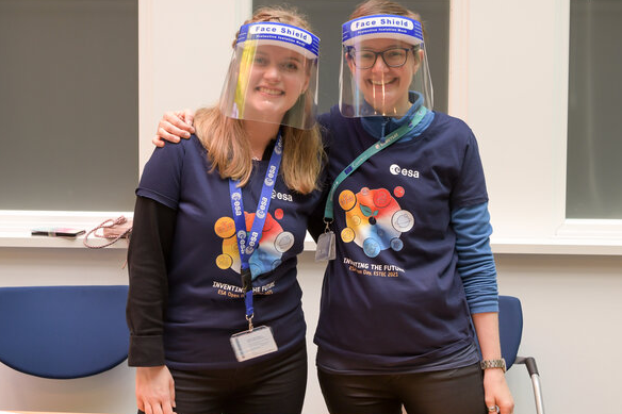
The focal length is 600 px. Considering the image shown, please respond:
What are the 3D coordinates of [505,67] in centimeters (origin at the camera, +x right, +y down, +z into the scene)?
(81, -58, 255)

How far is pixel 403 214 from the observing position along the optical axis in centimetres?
143

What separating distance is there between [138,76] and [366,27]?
1.56 m

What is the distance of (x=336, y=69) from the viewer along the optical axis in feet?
8.65

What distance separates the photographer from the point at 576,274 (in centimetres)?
257

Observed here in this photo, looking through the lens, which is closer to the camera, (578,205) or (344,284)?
(344,284)

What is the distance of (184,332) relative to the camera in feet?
4.40

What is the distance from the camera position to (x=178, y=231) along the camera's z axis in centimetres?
133

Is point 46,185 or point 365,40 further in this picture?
point 46,185

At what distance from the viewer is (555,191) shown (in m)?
2.60

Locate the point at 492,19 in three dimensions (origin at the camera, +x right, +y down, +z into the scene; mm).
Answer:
(758, -783, 2550)

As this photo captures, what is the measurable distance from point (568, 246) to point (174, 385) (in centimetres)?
181

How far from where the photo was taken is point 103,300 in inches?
95.5

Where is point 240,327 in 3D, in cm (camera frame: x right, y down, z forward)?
(-16, 27, 135)

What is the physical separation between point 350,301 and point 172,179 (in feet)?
1.66

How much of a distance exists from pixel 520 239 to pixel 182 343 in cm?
169

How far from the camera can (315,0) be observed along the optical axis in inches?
109

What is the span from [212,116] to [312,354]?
143 cm

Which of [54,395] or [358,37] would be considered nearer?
[358,37]

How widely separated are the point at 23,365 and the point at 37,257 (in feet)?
1.65

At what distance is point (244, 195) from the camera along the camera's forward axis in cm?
138
